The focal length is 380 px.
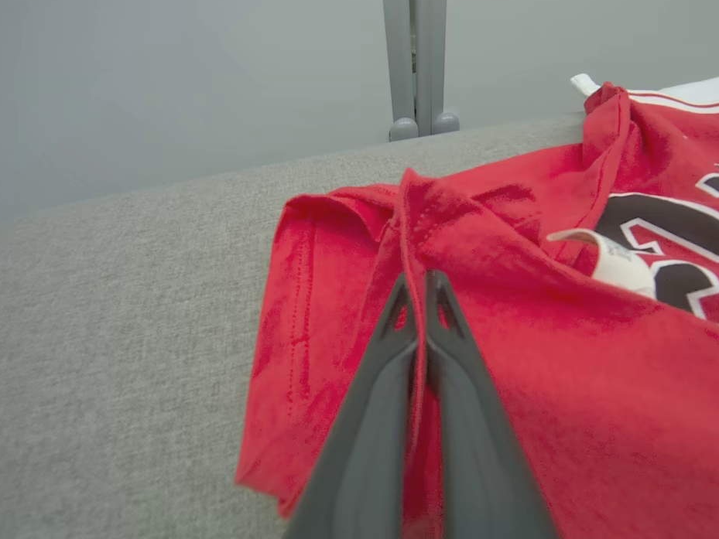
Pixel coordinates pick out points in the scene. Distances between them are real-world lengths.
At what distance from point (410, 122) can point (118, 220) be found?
1.325 ft

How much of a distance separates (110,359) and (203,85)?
41.2 cm

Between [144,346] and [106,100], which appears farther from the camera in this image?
[106,100]

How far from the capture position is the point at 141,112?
470 mm

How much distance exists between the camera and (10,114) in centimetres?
44.7

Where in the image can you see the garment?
(611, 381)

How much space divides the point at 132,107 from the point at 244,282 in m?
0.41

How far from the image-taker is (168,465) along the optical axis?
4.82 inches

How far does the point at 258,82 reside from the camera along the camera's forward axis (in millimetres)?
470

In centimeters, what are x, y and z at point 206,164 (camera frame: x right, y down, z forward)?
(-20.5, -14.5, 53.4)

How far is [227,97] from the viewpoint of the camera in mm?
478

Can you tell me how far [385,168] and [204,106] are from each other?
0.36 meters

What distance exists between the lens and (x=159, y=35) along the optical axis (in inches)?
16.23

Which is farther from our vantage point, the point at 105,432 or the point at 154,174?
the point at 154,174

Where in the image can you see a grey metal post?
(429,65)

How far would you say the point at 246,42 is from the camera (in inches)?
17.22

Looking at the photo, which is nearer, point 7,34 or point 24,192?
point 7,34

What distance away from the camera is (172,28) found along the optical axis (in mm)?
410

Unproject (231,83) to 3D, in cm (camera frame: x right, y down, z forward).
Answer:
(-15.4, -22.7, 46.7)
